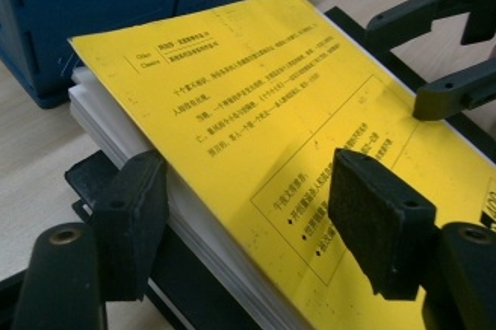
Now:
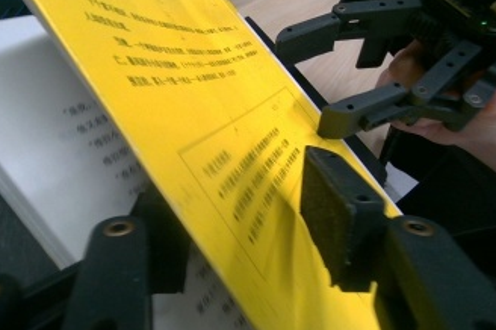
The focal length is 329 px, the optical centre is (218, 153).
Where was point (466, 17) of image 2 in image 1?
out of view
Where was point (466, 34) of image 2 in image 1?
out of view
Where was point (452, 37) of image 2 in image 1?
out of view
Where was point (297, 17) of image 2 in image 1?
[389, 0]
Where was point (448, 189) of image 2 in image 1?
out of view
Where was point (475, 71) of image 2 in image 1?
out of view
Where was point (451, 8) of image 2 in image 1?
out of view
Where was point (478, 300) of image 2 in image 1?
on the gripper
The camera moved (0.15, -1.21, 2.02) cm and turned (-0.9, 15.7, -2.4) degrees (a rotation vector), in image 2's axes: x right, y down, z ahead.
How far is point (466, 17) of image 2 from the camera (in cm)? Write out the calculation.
Match in image 1: out of view, so can't triangulate
Depth ≈ 17.5 cm
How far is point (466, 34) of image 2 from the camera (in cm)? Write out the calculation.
Match in image 1: out of view, so can't triangulate
Depth ≈ 17.5 cm
